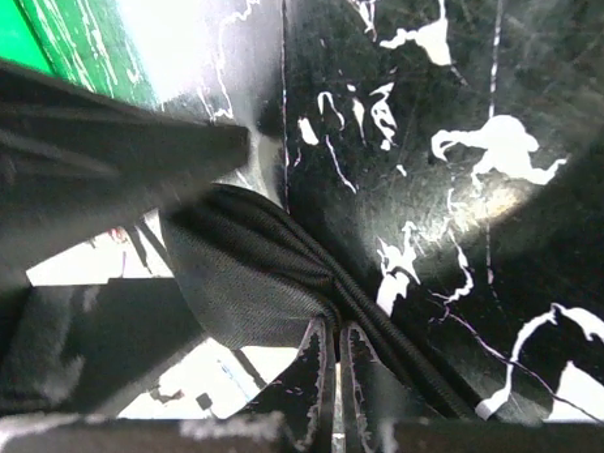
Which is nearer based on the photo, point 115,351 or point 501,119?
point 501,119

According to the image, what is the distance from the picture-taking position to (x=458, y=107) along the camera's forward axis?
76mm

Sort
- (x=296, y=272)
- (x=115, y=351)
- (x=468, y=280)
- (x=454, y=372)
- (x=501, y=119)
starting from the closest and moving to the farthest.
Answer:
1. (x=501, y=119)
2. (x=468, y=280)
3. (x=454, y=372)
4. (x=296, y=272)
5. (x=115, y=351)

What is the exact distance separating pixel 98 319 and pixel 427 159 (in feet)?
0.445

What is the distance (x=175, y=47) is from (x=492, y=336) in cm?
12.7

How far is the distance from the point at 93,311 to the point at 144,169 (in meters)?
0.080

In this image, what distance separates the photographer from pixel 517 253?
80 mm

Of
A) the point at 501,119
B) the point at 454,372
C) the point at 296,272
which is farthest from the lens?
the point at 296,272

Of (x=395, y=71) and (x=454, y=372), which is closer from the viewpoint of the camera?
(x=395, y=71)

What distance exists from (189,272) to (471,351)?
0.086 metres

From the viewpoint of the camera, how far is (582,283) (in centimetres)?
7.1

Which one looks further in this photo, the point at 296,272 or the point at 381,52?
the point at 296,272

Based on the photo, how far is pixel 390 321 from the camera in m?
0.130

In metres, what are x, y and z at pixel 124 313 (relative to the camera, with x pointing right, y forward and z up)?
(-0.061, 0.180, -0.030)

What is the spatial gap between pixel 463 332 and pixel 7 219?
9.5 cm

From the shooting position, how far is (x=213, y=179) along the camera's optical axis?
0.132 m

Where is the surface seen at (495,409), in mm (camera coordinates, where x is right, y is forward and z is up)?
(43, 109, -41)

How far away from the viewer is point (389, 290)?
12.4cm

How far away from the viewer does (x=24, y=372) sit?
0.166 meters

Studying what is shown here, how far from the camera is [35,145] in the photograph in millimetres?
119

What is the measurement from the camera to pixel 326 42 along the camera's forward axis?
0.096 m

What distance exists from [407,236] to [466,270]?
1.6cm

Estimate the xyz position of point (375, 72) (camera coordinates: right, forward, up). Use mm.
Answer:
(13, 88, 26)
